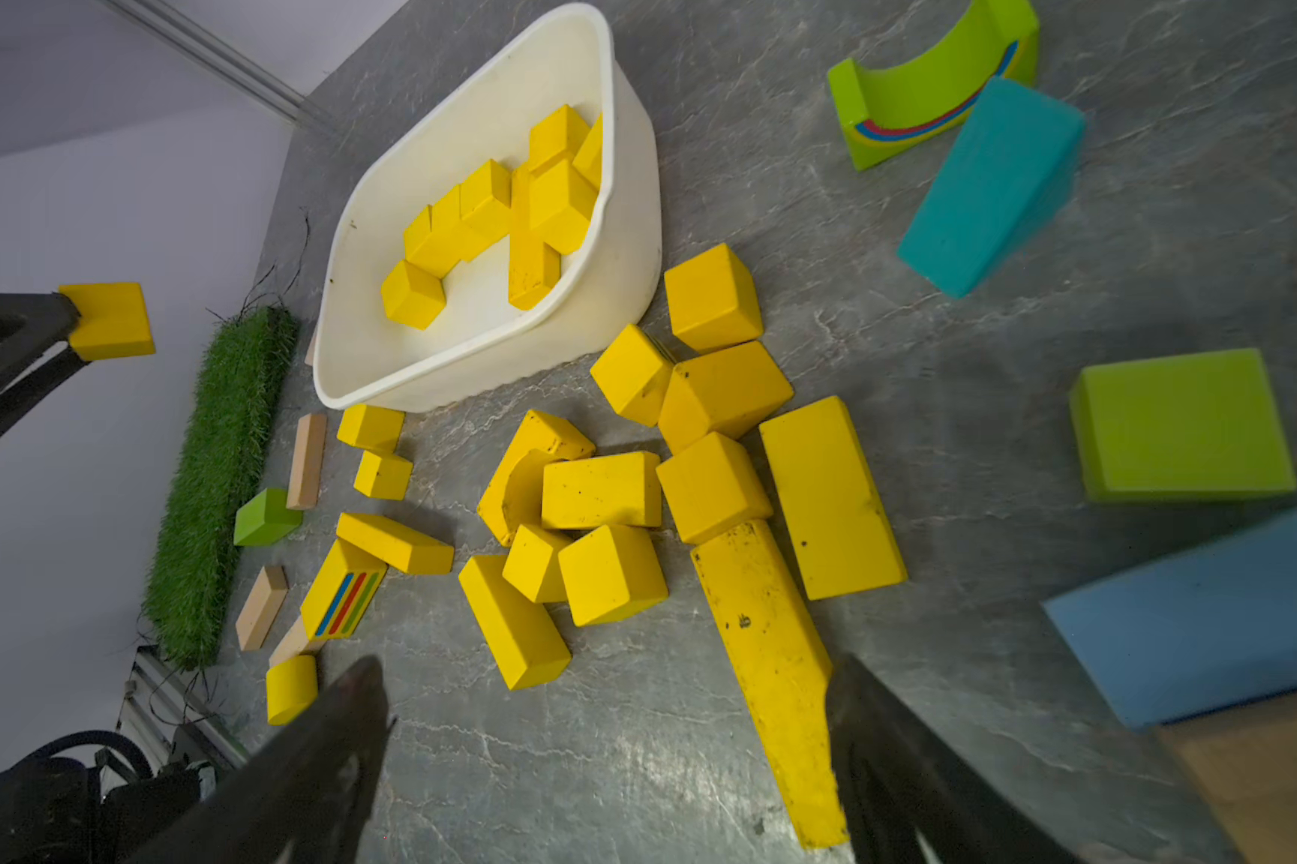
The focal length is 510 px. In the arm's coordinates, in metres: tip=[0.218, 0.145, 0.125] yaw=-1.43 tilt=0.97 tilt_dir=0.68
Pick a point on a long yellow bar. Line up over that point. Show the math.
Long yellow bar: pixel (767, 651)
Spot straight below the gripper: (782, 644)
Offset right in the image ≈ -0.006 m
Offset up in the image ≈ -0.003 m
Image right, in the arm's axes = (cos(yaw), sin(yaw)) = (cos(-1.43), sin(-1.43)) = (0.140, -0.990)
Image up, in the arm's axes = (-sin(yaw), cos(yaw)) = (0.990, 0.140)
Move = offset right * image right + offset up * image up = -0.006 * (0.140, -0.990) + (-0.003) * (0.990, 0.140) = (-0.004, 0.006) m
Goal = tip + move = (0.218, 0.145) + (-0.004, 0.006) = (0.214, 0.151) m
Length of the move = sqrt((-0.004)^2 + 0.006^2) = 0.007 m
Lined up to begin with (within 0.02 m)? 0.007 < 0.02, so yes
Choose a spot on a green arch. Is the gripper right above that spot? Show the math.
Green arch: pixel (930, 97)
Spot straight below the gripper: (782, 644)
Offset right in the image ≈ 0.072 m
Offset up in the image ≈ 0.176 m
Image right, in the arm's axes = (cos(yaw), sin(yaw)) = (cos(-1.43), sin(-1.43)) = (0.140, -0.990)
Image up, in the arm's axes = (-sin(yaw), cos(yaw)) = (0.990, 0.140)
Move = offset right * image right + offset up * image up = 0.072 * (0.140, -0.990) + 0.176 * (0.990, 0.140) = (0.184, -0.047) m
Goal = tip + move = (0.218, 0.145) + (0.184, -0.047) = (0.402, 0.098) m
Length of the move = sqrt(0.184^2 + (-0.047)^2) = 0.190 m
Lined up (within 0.02 m)? 0.190 >= 0.02, so no
